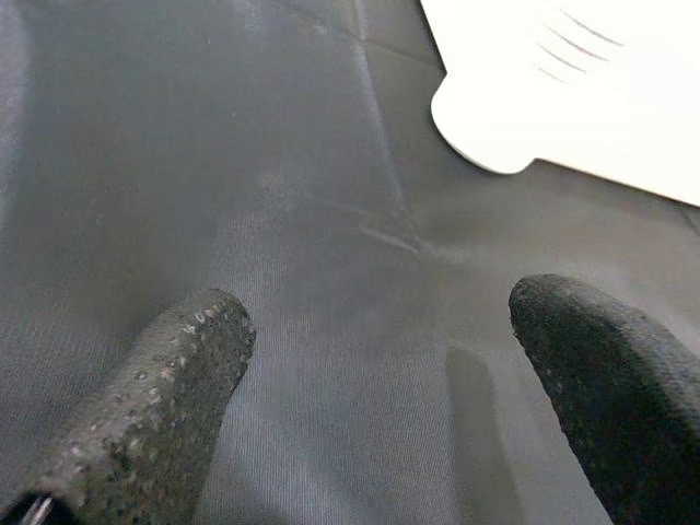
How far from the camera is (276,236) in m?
0.142

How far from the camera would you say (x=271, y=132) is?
0.544ft

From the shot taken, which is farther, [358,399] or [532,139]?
[532,139]

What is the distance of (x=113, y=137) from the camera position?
0.446ft

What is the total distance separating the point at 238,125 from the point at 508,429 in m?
0.138

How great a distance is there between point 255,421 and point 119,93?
114 mm

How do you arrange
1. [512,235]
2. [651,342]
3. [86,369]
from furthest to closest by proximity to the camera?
[512,235]
[86,369]
[651,342]

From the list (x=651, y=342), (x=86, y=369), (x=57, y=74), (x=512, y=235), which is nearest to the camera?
(x=651, y=342)

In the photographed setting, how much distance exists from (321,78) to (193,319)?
14.8cm

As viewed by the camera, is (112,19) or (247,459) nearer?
(247,459)

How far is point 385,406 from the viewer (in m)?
0.127

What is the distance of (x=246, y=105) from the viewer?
168mm

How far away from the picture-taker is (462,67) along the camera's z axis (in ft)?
0.770

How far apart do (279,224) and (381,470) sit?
0.260 ft

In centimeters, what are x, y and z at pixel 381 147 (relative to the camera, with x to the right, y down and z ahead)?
(1.2, -4.9, 18.8)

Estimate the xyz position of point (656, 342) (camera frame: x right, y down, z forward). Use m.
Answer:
(0.046, 0.012, 0.067)

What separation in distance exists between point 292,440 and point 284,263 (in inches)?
2.04

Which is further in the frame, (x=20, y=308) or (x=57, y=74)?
(x=57, y=74)

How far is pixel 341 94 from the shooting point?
7.67 inches

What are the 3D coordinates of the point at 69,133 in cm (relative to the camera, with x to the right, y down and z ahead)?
(-8.4, -3.8, 13.0)

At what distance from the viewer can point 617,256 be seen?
21.9 centimetres

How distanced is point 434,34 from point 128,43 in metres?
0.164

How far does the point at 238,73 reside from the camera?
17.5cm
